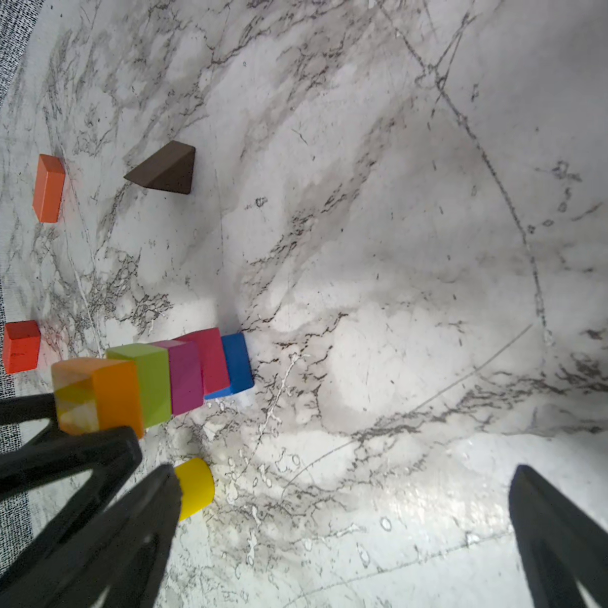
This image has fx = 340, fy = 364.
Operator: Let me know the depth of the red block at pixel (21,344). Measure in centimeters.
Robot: approximately 43.3 centimeters
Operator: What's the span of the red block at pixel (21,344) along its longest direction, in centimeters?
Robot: approximately 6.6 centimeters
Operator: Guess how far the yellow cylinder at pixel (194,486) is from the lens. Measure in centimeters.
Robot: approximately 21.4 centimeters
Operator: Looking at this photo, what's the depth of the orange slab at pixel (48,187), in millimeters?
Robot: approximately 346 millimeters
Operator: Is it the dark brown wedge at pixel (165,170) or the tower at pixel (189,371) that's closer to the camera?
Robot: the tower
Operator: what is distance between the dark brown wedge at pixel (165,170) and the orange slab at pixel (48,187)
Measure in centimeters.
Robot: approximately 24.6 centimeters
